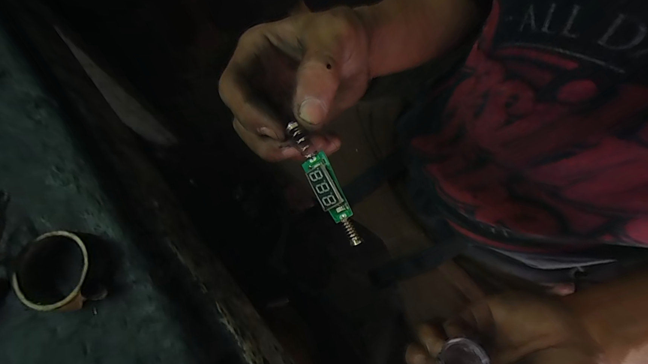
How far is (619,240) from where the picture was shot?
0.204 meters

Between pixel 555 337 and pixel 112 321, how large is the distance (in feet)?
0.973

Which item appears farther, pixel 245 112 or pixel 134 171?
pixel 134 171

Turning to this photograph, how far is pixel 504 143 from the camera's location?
0.823 feet

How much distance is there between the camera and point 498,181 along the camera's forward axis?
10.68 inches

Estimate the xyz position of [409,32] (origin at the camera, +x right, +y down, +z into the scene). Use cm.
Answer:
(7.9, -13.8, 26.3)

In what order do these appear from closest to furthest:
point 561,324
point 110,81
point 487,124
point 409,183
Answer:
1. point 561,324
2. point 487,124
3. point 409,183
4. point 110,81

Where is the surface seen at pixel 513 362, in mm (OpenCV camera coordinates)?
(148, 141, 221)

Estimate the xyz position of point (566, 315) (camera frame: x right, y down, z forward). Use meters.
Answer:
(0.180, 0.099, 0.210)

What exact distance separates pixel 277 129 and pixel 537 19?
189mm

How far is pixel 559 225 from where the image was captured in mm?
238

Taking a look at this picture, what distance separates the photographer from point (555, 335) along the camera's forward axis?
8.08 inches

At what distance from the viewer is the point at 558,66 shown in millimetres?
187

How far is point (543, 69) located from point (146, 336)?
309mm

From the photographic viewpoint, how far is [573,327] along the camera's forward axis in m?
0.204

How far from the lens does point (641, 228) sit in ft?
0.619

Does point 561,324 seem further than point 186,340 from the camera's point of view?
Yes

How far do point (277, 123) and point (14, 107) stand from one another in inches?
8.07

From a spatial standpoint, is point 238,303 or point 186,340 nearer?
point 186,340

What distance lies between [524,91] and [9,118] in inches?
15.11

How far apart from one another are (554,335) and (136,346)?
28.0 centimetres

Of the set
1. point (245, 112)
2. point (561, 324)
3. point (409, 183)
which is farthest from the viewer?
point (409, 183)

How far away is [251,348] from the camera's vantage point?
0.196m
